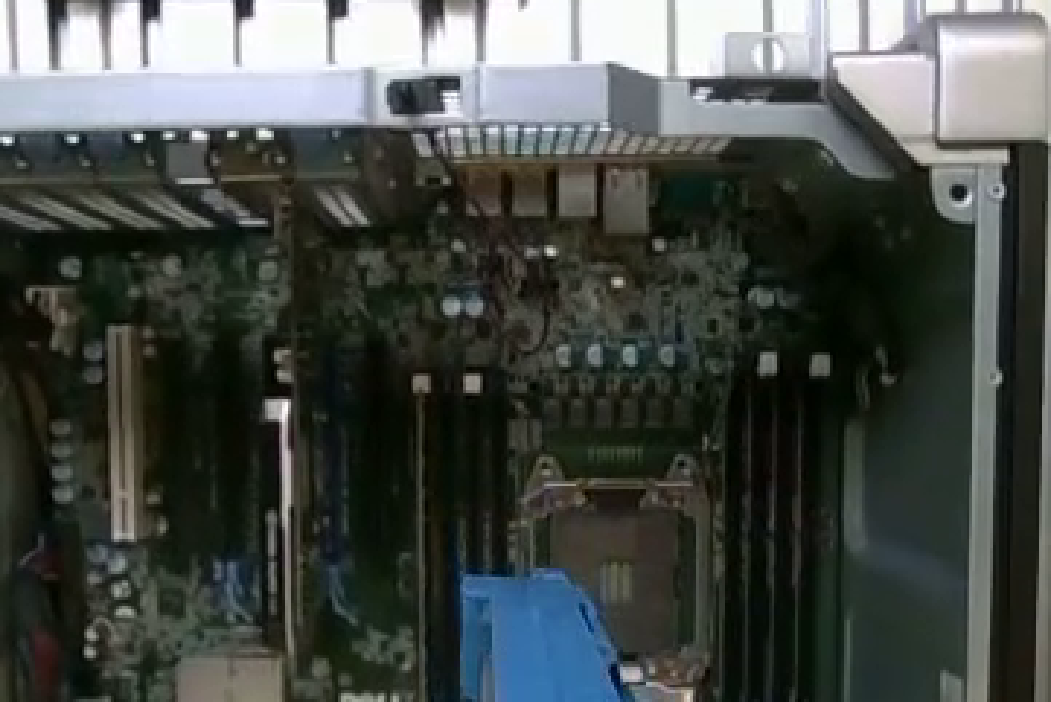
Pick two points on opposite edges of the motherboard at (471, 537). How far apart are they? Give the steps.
True size ≈ 31.8 cm
Opposite edges: (35, 551), (832, 526)
Size in pixels = √((832 - 35)² + (551 - 526)²) = 797 px
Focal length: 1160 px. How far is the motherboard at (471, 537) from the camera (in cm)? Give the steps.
Depth = focal length · true size / size in pixels = 1160 · 31.8 / 797 = 46.3 cm
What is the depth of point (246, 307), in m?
0.469
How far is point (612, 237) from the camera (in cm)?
45.8
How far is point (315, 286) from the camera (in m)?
0.467
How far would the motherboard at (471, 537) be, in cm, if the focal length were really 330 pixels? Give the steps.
Depth = focal length · true size / size in pixels = 330 · 31.8 / 797 = 13.2 cm
